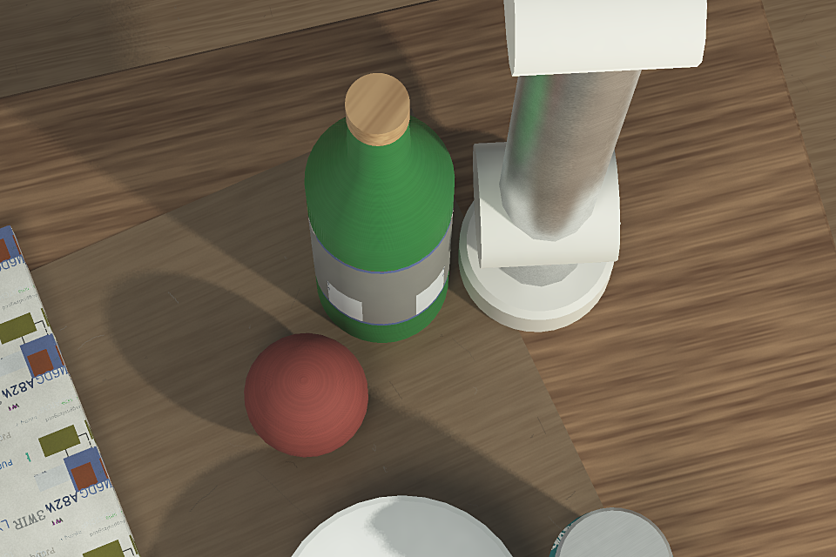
The distance from the spot at pixel x=530, y=77 to the ball seen at x=306, y=395 is 0.3 metres.
Out of the spot at pixel x=513, y=82 and the bottle seen at x=380, y=215, closest to the camera is the bottle seen at x=380, y=215.
The real-world distance between the spot at pixel x=380, y=219 and the spot at pixel x=245, y=82 is approximately 0.3 metres.
As for the spot at pixel x=387, y=326 and the spot at pixel x=619, y=80, the farther away is the spot at pixel x=387, y=326.
The distance from the spot at pixel x=619, y=80 to the spot at pixel x=387, y=326 is 0.4 metres.
